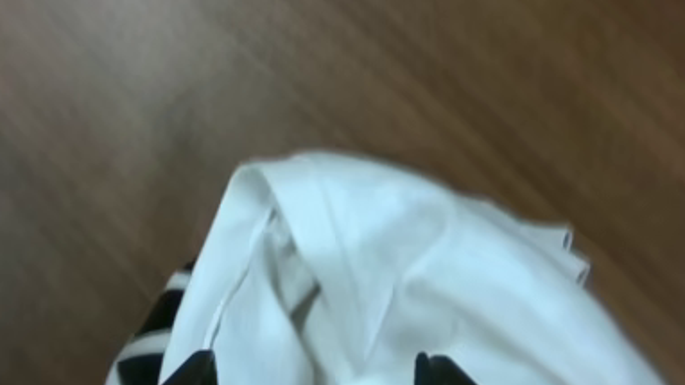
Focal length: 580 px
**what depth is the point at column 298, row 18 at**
About 26.8 centimetres.

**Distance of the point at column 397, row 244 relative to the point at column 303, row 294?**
About 4.0 centimetres.

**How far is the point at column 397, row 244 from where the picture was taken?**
About 21.8 centimetres.

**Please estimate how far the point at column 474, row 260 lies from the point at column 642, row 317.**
About 9.7 centimetres.

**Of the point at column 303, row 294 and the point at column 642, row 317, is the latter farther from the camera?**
Yep.

